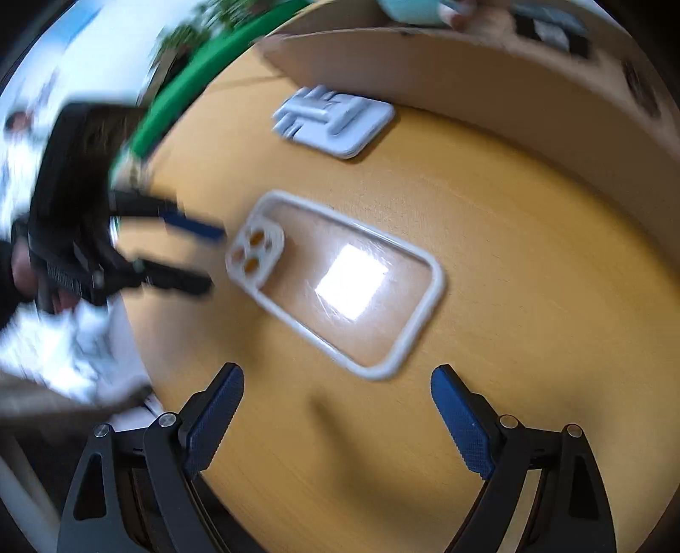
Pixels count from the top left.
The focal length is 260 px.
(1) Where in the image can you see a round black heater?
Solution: no round black heater in this image
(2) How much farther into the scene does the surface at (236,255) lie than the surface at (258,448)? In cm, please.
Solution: 4.0
